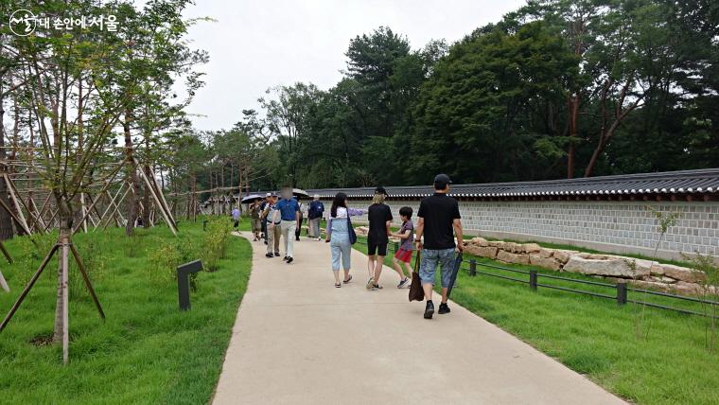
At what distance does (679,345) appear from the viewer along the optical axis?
5113 mm

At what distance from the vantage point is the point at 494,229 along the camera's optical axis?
21.2m

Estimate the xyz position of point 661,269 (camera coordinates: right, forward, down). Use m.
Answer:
(5.80, 8.92, 1.28)

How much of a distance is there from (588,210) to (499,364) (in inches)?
554

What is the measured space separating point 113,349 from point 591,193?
49.6 ft

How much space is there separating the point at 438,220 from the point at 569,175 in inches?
1189

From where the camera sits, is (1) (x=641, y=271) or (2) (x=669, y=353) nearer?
(2) (x=669, y=353)

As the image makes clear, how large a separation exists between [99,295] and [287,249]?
4454mm

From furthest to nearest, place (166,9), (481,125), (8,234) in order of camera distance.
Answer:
(481,125) → (8,234) → (166,9)

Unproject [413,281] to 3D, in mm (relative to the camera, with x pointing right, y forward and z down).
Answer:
(733, 6270, 1065)

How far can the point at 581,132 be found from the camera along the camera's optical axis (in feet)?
112

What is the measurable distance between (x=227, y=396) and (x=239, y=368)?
2.02 feet

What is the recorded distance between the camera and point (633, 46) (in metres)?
29.0

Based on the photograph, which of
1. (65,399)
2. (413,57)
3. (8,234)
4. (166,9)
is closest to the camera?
(65,399)

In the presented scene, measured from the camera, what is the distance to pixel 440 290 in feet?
26.0

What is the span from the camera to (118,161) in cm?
708

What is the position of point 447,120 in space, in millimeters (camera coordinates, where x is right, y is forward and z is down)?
(6225, 33094, -5821)

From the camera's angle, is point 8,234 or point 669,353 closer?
point 669,353

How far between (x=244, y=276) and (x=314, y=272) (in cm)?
144

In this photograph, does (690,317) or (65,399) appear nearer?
(65,399)

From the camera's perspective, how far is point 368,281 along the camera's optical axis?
27.1 feet

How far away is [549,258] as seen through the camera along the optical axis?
11.7m

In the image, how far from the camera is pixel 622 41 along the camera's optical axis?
3008cm
